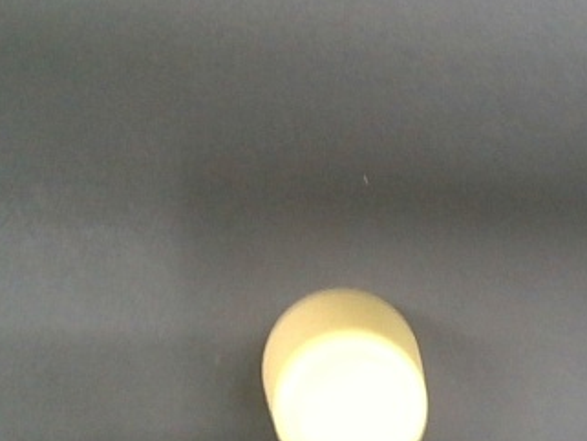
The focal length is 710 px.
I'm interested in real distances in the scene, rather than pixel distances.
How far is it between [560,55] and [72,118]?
0.235m

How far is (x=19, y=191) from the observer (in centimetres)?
34.5

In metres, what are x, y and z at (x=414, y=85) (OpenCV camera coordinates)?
(0.059, -0.065, 0.344)

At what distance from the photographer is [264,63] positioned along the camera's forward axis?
0.345 meters

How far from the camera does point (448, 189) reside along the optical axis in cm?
34.1

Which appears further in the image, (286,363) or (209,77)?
(209,77)

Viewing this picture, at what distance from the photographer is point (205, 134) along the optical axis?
0.344 m

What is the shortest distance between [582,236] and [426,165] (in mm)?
86

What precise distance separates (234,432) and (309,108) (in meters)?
0.159

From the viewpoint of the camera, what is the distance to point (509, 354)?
0.338 m

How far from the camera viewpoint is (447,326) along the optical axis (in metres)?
0.339

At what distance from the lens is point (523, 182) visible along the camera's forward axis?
341 millimetres

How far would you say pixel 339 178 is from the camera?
343mm

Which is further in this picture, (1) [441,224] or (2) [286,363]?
(1) [441,224]

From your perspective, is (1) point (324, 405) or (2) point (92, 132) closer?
(1) point (324, 405)

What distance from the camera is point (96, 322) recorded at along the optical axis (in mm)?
342

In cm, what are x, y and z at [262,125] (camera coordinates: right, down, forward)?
(-1.4, -4.4, 34.4)

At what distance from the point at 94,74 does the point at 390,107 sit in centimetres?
13.9

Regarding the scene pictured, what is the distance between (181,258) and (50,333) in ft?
0.232

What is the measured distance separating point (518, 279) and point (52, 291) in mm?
223

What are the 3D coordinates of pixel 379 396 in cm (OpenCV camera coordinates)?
(3.1, 6.4, 25.2)
